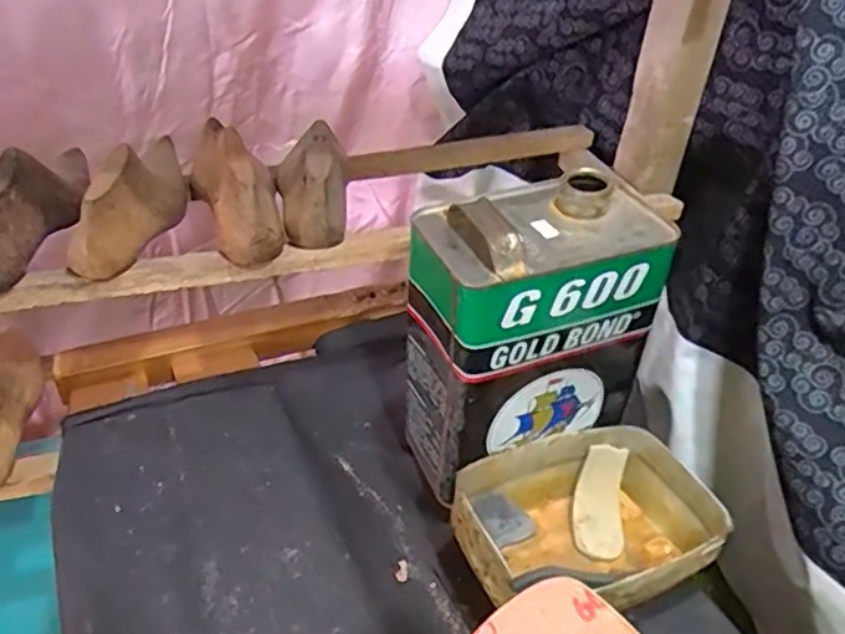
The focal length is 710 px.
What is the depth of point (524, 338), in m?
0.508
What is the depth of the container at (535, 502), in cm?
53.9
